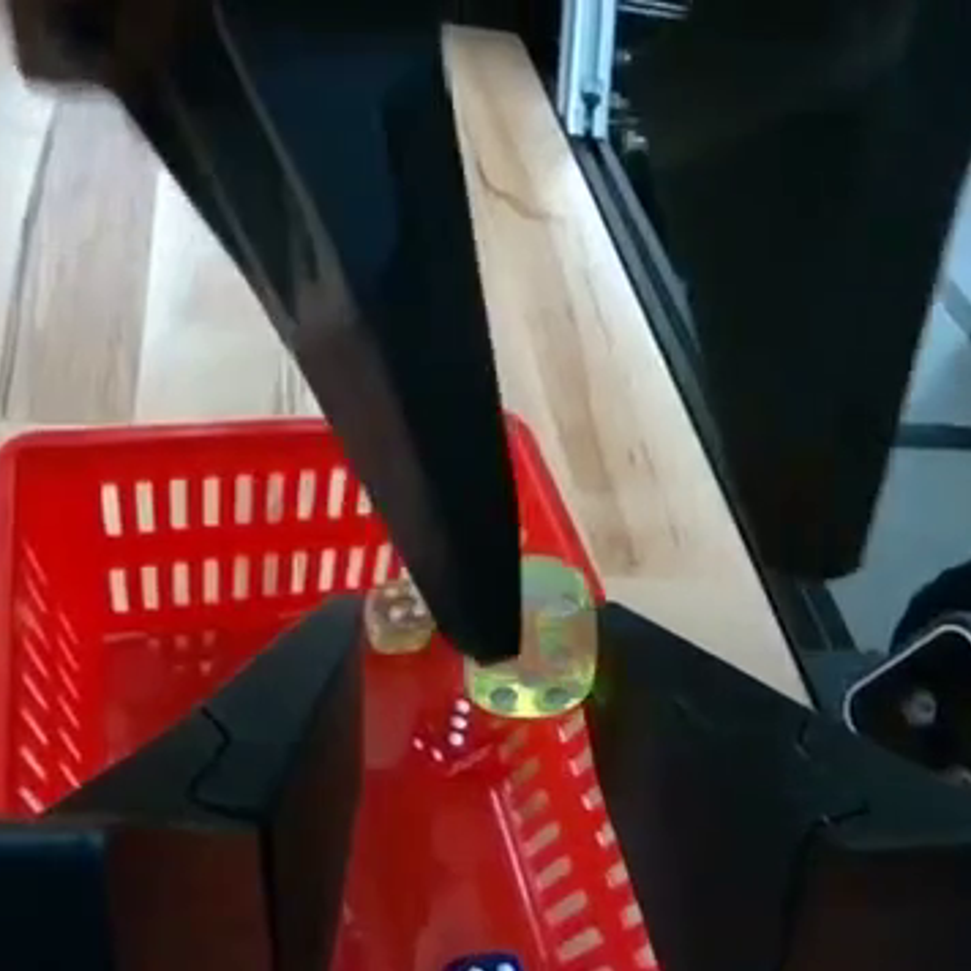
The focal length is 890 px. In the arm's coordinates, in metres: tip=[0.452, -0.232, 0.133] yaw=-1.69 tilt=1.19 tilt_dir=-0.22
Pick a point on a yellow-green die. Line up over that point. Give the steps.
Yellow-green die: pixel (530, 655)
Spot straight below the gripper: (474, 651)
Offset right in the image ≈ 0.002 m
Offset up in the image ≈ -0.009 m
Image right, in the arm's axes = (cos(yaw), sin(yaw)) = (cos(-1.69), sin(-1.69)) = (-0.119, -0.993)
Image up, in the arm's axes = (-sin(yaw), cos(yaw)) = (0.993, -0.119)
Move = offset right * image right + offset up * image up = 0.002 * (-0.119, -0.993) + (-0.009) * (0.993, -0.119) = (-0.009, -0.001) m
New position = tip + move = (0.452, -0.232) + (-0.009, -0.001) = (0.443, -0.233) m
Distance to move = sqrt((-0.009)^2 + (-0.001)^2) = 0.009 m
Lined up to begin with (within 0.02 m)? 0.009 < 0.02, so yes
